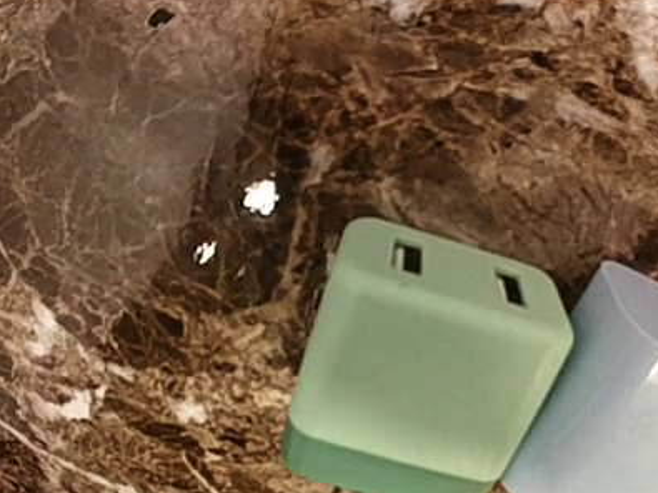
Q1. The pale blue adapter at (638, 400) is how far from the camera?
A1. 3 inches

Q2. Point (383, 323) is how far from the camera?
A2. 3 inches

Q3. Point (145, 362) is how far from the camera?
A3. 5 inches

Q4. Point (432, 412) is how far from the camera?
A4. 3 inches

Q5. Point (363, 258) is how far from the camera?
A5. 3 inches

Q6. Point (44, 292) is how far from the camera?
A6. 5 inches

